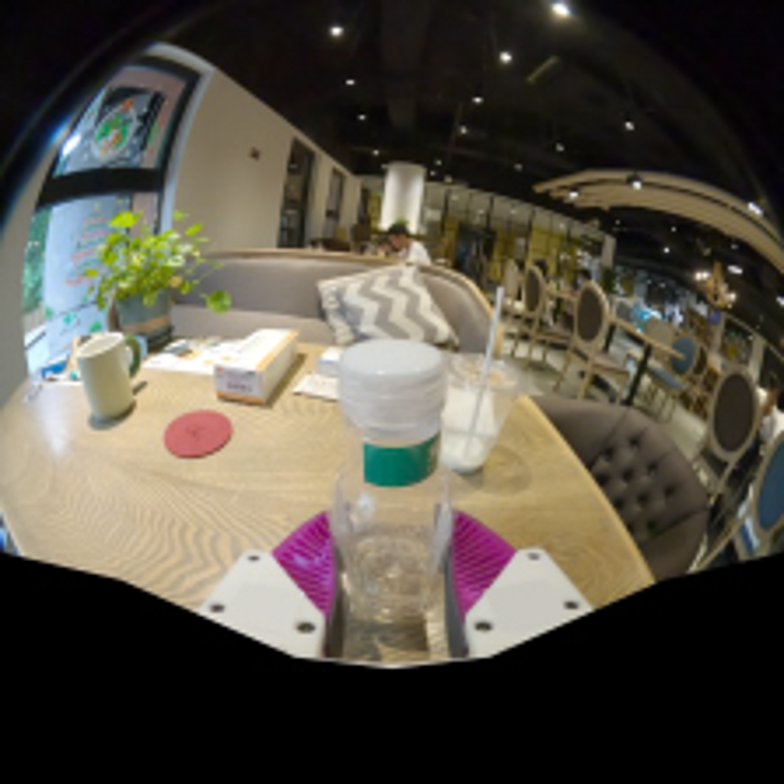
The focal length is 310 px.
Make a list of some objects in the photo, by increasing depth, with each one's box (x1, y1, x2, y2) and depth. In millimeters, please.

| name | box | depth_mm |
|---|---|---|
| red round coaster | [164, 410, 231, 458] | 302 |
| clear plastic cup | [441, 354, 522, 472] | 302 |
| tissue box | [214, 329, 298, 406] | 349 |
| zigzag patterned pillow | [318, 266, 458, 346] | 1188 |
| gray sofa | [172, 248, 494, 354] | 1380 |
| round back chair | [574, 284, 609, 357] | 1904 |
| round back chair | [522, 266, 546, 322] | 2515 |
| round back chair | [500, 259, 522, 308] | 3514 |
| round back chair | [616, 301, 634, 322] | 4189 |
| green potted plant | [598, 266, 620, 298] | 4702 |

